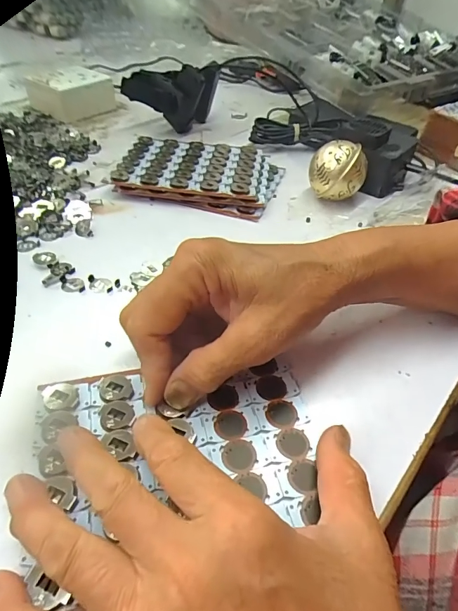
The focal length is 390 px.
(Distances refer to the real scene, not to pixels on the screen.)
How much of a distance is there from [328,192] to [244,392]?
240mm

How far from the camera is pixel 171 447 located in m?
0.171

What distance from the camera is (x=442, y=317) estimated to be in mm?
287

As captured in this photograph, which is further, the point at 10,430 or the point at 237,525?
the point at 10,430

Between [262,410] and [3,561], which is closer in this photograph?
[3,561]

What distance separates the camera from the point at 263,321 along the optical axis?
0.196 metres

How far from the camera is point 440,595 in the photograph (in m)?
0.202

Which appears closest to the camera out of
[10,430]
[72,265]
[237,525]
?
[237,525]

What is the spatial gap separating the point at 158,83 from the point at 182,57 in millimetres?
277

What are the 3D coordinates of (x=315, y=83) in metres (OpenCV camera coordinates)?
(0.116, -0.298, 0.529)

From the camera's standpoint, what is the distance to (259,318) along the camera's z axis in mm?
196

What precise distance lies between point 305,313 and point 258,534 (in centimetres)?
10.5

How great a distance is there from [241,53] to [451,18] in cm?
62.0

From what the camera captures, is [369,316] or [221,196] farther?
[221,196]

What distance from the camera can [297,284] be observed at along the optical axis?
20.2 centimetres

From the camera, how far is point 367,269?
21.9 centimetres

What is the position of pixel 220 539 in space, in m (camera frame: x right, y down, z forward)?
(-0.003, 0.079, 0.133)

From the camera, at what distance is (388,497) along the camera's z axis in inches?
7.77

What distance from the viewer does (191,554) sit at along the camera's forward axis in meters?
0.133

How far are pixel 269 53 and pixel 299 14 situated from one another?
0.492 feet

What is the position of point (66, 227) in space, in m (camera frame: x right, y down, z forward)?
(-0.146, -0.070, 0.354)

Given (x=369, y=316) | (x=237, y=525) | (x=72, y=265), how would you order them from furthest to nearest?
(x=72, y=265) > (x=369, y=316) > (x=237, y=525)

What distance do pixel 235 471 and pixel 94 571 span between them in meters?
0.080
